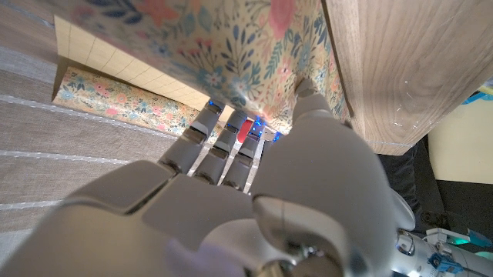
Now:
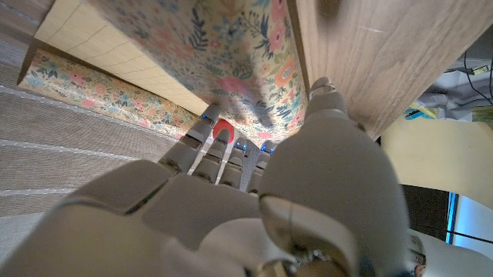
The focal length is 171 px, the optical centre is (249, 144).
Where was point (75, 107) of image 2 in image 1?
[101, 117]
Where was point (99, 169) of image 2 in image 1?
hidden
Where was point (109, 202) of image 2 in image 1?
on the gripper
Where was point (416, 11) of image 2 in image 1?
out of view
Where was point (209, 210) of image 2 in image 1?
on the gripper
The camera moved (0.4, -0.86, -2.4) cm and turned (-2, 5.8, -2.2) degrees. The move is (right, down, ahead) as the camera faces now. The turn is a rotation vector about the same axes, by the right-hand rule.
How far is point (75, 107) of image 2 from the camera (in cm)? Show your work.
Same point in image 1: (101, 117)
Lens distortion: small
Without the rotation = (101, 117) rotated by (2, -5.8, 2.2) degrees = (68, 101)
Parallax in x = 68 - 75 = -7 px, too small to triangulate
Estimated depth ≈ 48.1 cm
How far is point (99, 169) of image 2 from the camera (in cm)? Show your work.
Same point in image 1: hidden, so can't triangulate
Estimated depth ≈ 55.0 cm
